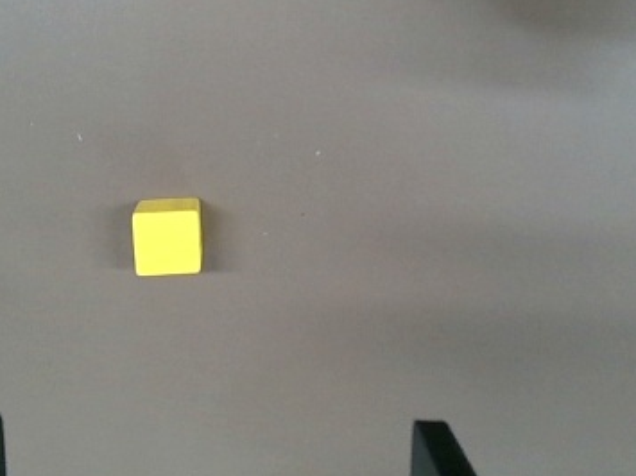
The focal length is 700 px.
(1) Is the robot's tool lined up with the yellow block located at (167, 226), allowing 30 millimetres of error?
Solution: No.
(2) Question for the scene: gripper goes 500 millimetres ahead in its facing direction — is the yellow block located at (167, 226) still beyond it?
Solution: No.
